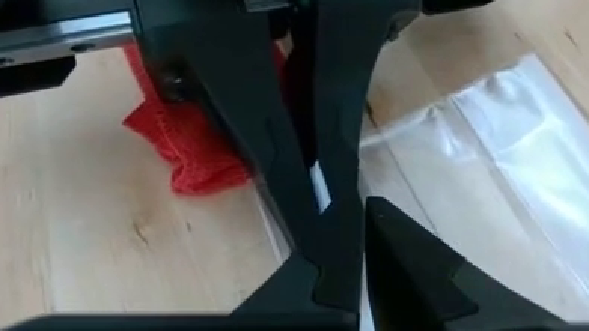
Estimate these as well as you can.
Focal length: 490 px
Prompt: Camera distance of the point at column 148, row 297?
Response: 14 centimetres

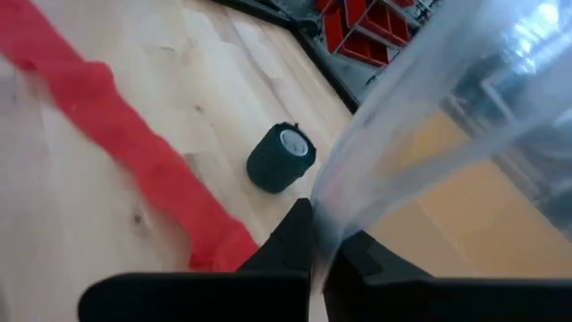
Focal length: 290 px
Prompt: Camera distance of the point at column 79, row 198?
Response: 18 centimetres

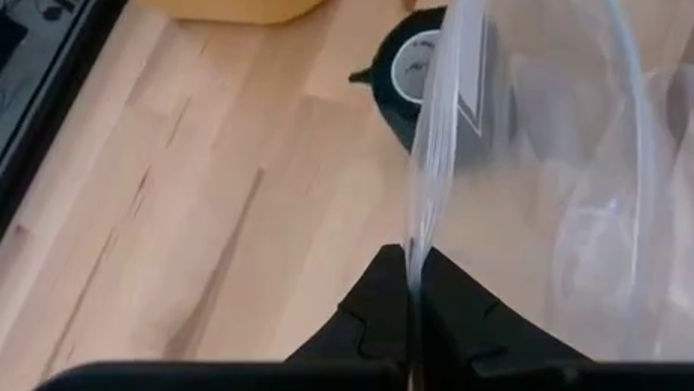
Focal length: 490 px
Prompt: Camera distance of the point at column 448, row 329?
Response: 7 centimetres

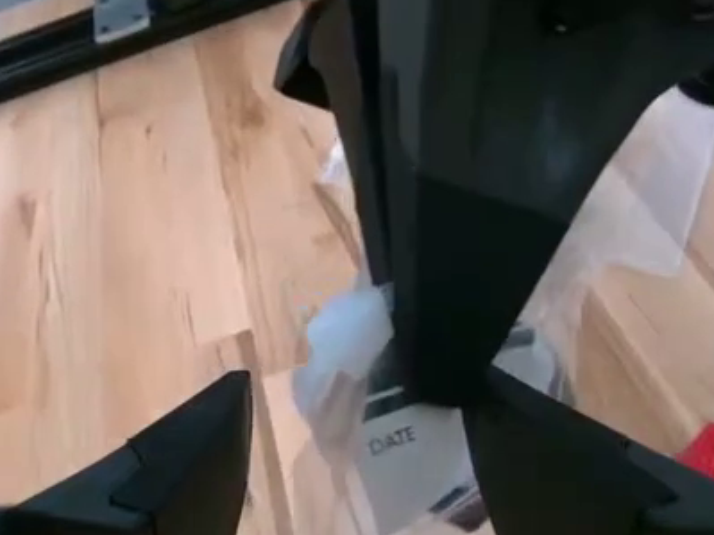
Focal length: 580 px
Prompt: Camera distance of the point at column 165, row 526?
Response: 6 centimetres

